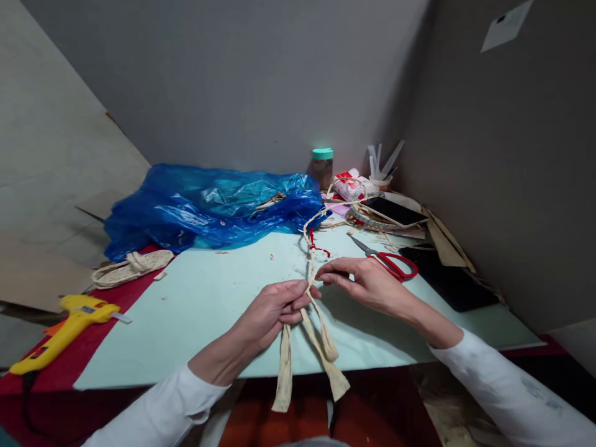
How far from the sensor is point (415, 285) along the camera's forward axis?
1.019ft

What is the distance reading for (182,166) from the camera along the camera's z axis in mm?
610

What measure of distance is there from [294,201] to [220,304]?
0.31 m

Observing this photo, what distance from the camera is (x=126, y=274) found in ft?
1.32

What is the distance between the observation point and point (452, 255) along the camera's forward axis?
1.105 ft

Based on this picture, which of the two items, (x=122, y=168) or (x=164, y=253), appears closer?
(x=164, y=253)

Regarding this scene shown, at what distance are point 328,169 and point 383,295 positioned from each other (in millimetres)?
509

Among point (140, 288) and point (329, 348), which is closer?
point (329, 348)

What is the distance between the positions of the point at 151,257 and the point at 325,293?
0.37 m

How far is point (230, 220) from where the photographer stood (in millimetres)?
481

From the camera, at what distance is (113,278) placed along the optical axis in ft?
1.30

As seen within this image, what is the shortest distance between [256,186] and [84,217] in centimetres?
149.5

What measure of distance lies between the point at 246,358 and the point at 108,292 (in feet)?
1.06

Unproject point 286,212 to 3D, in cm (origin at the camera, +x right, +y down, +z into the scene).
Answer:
(-2.6, -3.5, 48.1)

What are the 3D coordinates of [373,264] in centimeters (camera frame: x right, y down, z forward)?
(9.5, 6.8, 23.4)

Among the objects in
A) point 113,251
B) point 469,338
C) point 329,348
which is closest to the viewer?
point 469,338

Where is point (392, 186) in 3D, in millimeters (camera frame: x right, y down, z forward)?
(300, -158, 583)

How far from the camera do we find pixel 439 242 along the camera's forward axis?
1.195 ft

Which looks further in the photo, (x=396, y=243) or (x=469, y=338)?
(x=396, y=243)

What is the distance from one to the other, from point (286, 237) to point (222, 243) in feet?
0.48

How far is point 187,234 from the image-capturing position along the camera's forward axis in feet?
1.57

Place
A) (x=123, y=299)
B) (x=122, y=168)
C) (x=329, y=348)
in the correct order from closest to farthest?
1. (x=329, y=348)
2. (x=123, y=299)
3. (x=122, y=168)

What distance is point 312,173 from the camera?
624 millimetres
